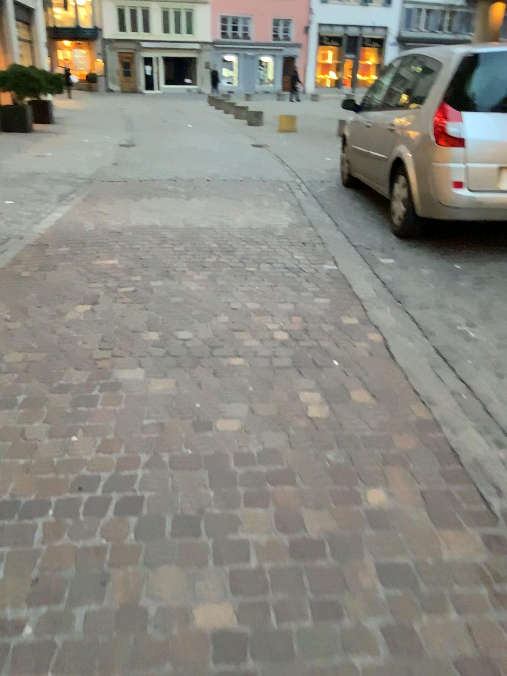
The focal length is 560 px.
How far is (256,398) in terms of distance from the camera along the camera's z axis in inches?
96.8

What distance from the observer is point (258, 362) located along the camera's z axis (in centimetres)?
278

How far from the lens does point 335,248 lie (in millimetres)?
4680

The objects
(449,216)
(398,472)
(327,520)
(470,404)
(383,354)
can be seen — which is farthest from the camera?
(449,216)

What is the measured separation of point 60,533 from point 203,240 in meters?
3.43

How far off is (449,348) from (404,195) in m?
2.28

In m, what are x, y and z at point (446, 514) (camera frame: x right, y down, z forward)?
(0.63, 0.60, 1.83)

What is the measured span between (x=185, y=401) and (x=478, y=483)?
120 centimetres

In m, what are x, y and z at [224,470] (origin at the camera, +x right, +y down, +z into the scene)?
(-0.10, 0.50, 1.99)

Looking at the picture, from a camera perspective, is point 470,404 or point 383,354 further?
point 383,354

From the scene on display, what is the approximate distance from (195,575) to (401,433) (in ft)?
3.52

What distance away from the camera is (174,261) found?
4273mm

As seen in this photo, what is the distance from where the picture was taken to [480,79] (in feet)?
13.9

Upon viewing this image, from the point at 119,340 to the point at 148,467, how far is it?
3.65 feet

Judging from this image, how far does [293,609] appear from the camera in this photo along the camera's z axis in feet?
4.78

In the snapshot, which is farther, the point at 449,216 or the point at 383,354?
the point at 449,216

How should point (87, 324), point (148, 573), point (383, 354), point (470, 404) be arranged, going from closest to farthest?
point (148, 573), point (470, 404), point (383, 354), point (87, 324)

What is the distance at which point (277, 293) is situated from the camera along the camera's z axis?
3682 mm

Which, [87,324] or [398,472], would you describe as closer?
[398,472]

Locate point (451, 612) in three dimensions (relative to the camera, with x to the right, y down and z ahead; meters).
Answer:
(0.53, 0.75, 1.47)

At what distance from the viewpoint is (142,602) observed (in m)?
1.47

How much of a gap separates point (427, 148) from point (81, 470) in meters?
3.74

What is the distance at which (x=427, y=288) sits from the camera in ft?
12.7
